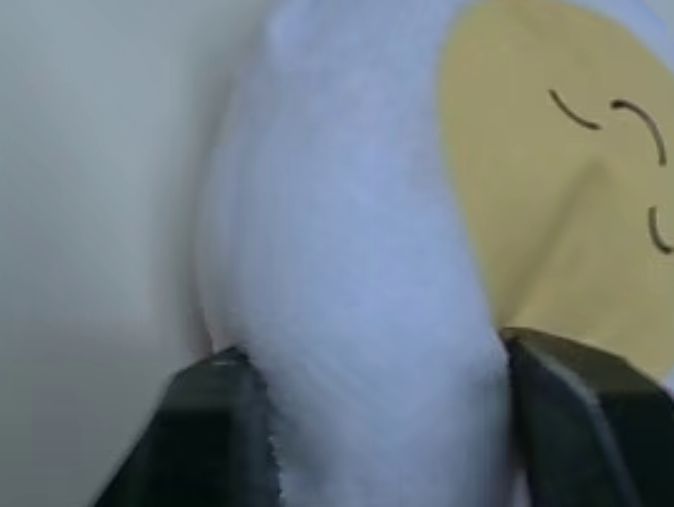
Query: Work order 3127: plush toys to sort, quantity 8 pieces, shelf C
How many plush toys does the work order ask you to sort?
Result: The work order asks for 8 pieces.
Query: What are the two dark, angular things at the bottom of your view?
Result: My gripper's fingers.
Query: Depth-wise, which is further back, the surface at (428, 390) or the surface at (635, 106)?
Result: The surface at (635, 106)
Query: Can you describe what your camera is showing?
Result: My two dark gripper fingers are around a soft white object that has a yellowish patch with thin curved dark lines on it, against a plain pale background.
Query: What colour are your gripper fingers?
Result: They are black.
